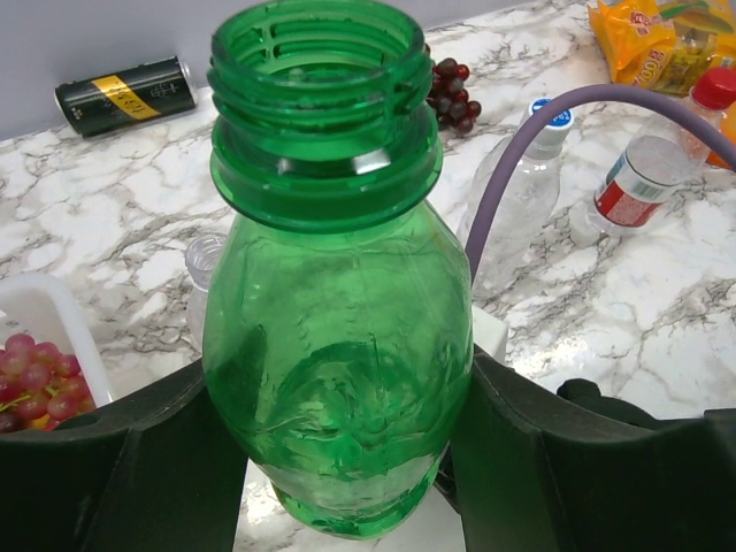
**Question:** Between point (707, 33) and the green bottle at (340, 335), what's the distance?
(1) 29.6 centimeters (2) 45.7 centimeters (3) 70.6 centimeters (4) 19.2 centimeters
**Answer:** (3)

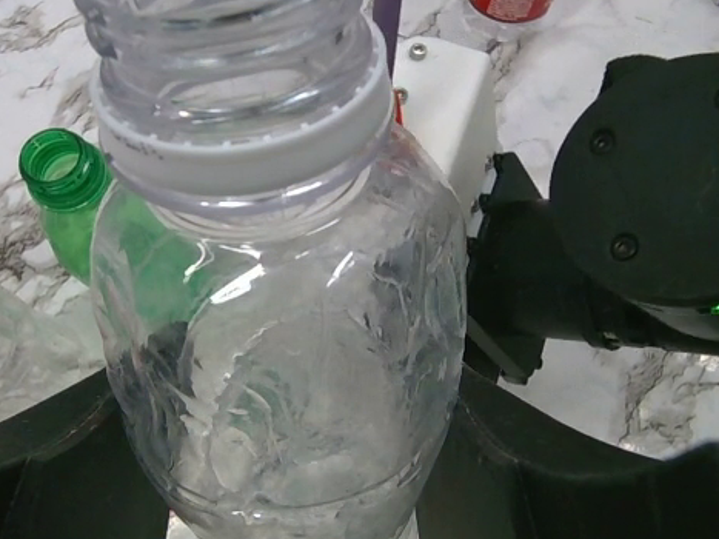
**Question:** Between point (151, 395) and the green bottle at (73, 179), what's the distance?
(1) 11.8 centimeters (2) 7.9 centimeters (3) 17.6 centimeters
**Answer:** (3)

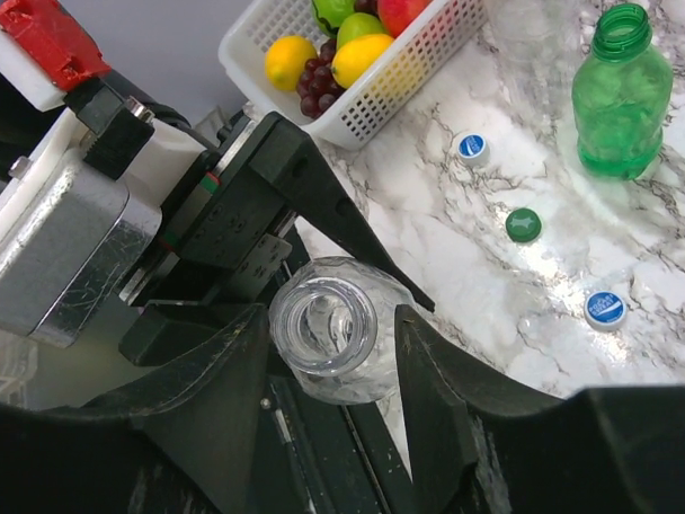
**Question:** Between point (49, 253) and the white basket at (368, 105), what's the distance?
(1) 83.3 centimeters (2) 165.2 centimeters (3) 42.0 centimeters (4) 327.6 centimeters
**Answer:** (3)

